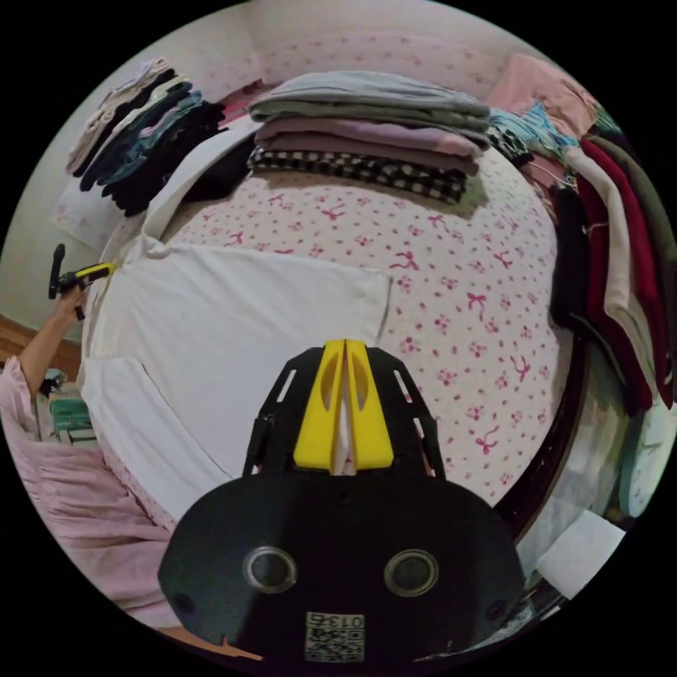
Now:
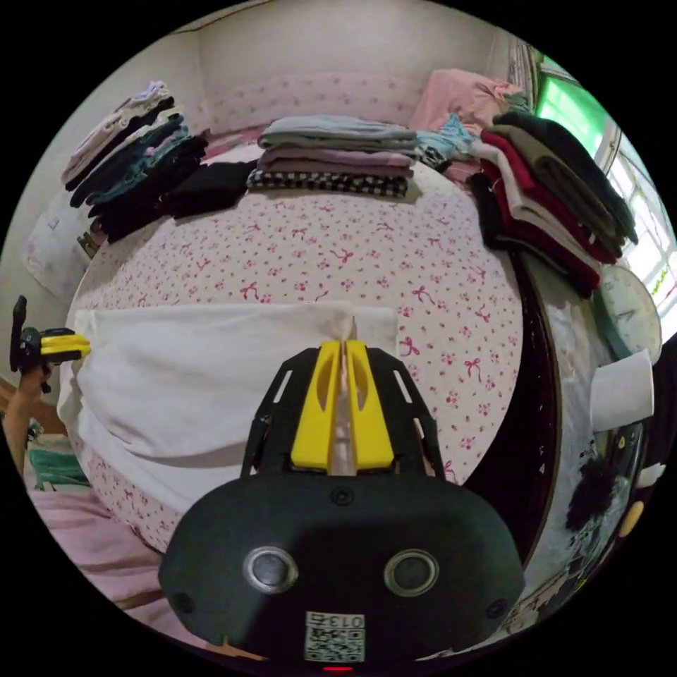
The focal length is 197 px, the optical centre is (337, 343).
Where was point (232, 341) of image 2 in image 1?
[192, 398]
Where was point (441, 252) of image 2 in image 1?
[478, 323]
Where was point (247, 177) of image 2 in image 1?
[248, 156]
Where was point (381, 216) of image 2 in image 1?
[408, 237]
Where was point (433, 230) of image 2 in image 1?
[482, 277]
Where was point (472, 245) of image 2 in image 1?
[533, 312]
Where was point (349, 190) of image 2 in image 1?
[376, 181]
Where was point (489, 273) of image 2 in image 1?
[533, 370]
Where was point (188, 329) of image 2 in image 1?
[162, 367]
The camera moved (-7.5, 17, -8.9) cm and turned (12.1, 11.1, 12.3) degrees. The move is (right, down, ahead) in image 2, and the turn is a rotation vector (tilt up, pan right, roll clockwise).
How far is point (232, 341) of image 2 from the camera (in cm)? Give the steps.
In image 1: (192, 398)
Lens distortion: too large to triangulate
Estimated depth: about 25.4 cm
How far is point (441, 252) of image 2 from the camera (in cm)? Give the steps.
In image 1: (478, 323)
Lens distortion: too large to triangulate
Estimated depth: about 33.5 cm
